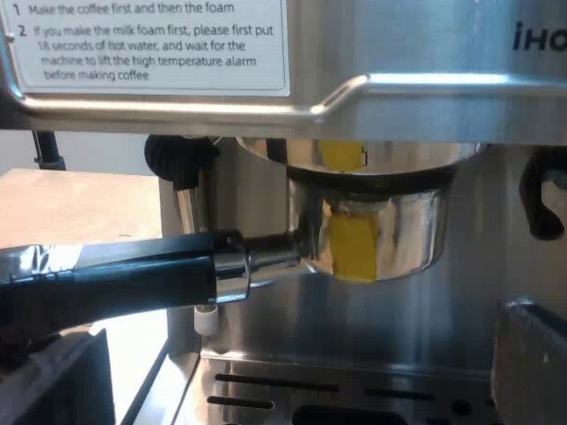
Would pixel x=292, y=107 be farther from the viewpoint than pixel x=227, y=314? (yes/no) No
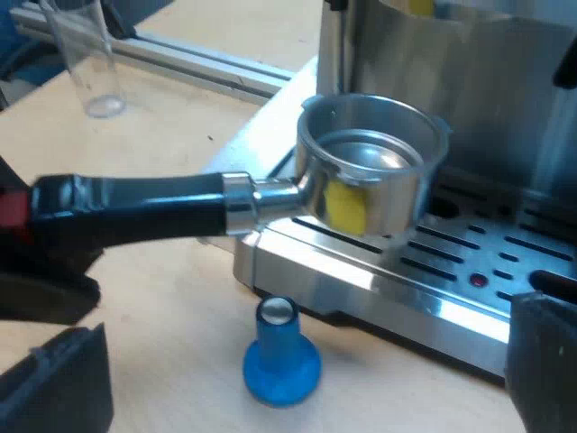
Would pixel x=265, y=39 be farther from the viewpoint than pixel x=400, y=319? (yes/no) Yes
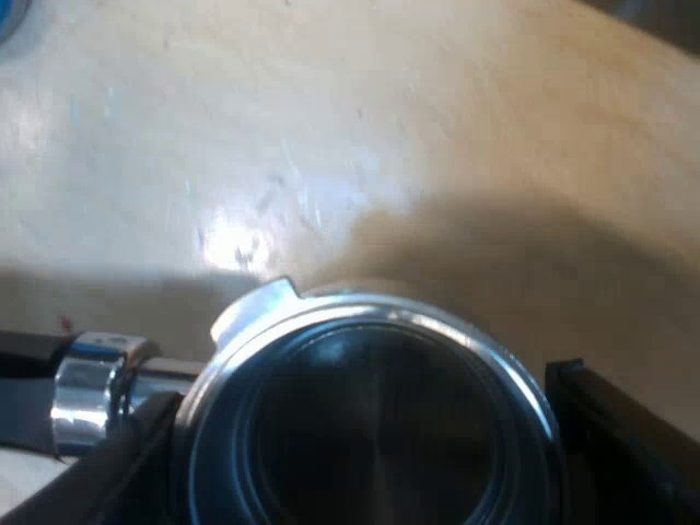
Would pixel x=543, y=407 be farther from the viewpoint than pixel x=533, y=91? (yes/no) No
